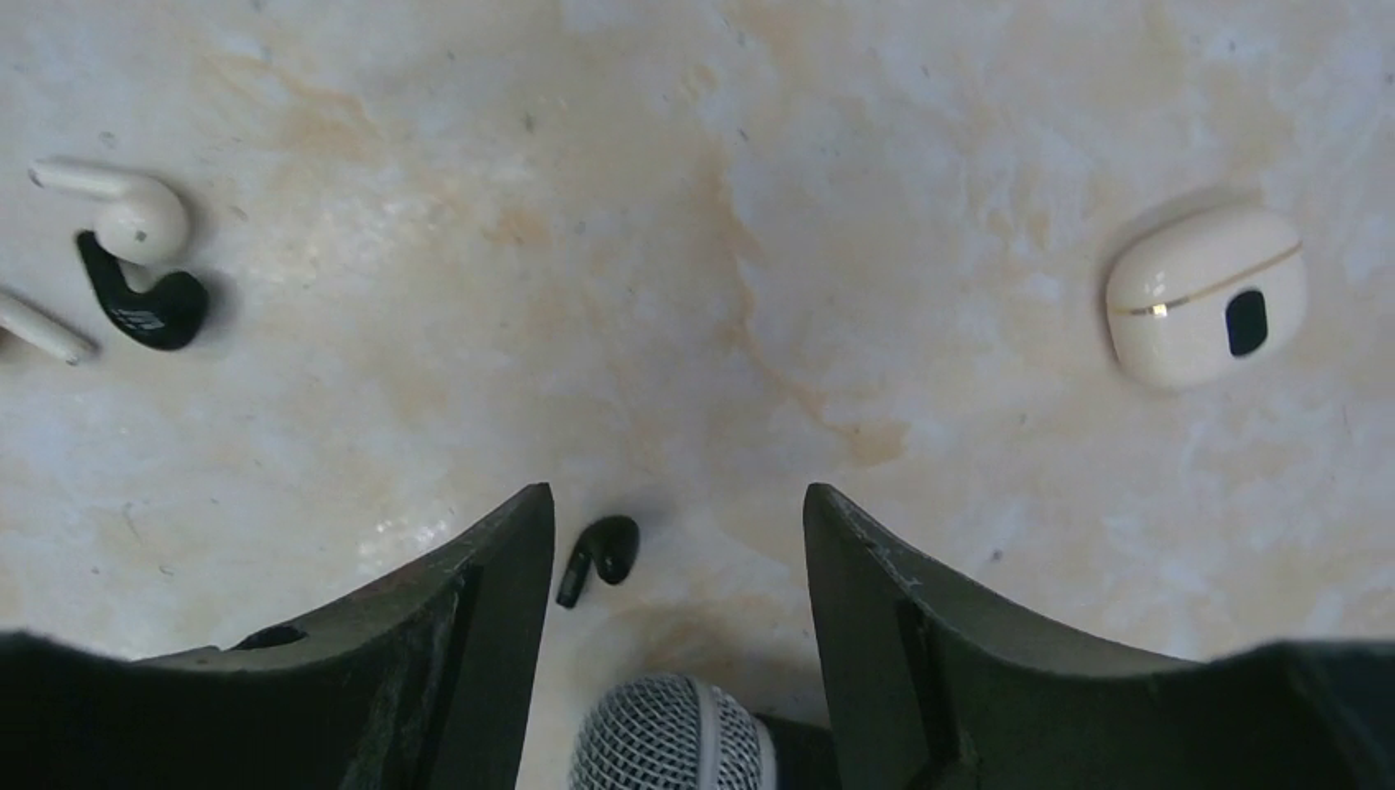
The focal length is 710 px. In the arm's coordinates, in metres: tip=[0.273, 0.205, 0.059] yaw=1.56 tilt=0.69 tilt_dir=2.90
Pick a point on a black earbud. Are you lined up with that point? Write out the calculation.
Black earbud: at (607, 543)
Spot straight below the gripper: (649, 442)
Offset right in the image ≈ -0.012 m
Offset up in the image ≈ -0.025 m
Image right, in the arm's axes = (cos(yaw), sin(yaw)) = (cos(1.56), sin(1.56)) = (0.011, 1.000)
Image up, in the arm's axes = (-sin(yaw), cos(yaw)) = (-1.000, 0.011)
Move = offset right × image right + offset up × image up = -0.012 × (0.011, 1.000) + (-0.025) × (-1.000, 0.011) = (0.025, -0.012) m
New position = tip + move = (0.273, 0.205) + (0.025, -0.012) = (0.298, 0.193) m
Distance to move = √(0.025² + (-0.012)²) = 0.028 m
Lined up (within 0.02 m)? 0.028 ≥ 0.02, so no
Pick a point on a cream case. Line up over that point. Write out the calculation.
Cream case: at (1208, 280)
Spot straight below the gripper: (649, 442)
Offset right in the image ≈ 0.145 m
Offset up in the image ≈ 0.046 m
Image right, in the arm's axes = (cos(yaw), sin(yaw)) = (cos(1.56), sin(1.56)) = (0.011, 1.000)
Image up, in the arm's axes = (-sin(yaw), cos(yaw)) = (-1.000, 0.011)
Move = offset right × image right + offset up × image up = 0.145 × (0.011, 1.000) + 0.046 × (-1.000, 0.011) = (-0.044, 0.146) m
New position = tip + move = (0.273, 0.205) + (-0.044, 0.146) = (0.229, 0.351) m
Distance to move = √((-0.044)² + 0.146²) = 0.152 m
Lined up to begin with (within 0.02 m)? 0.152 ≥ 0.02, so no
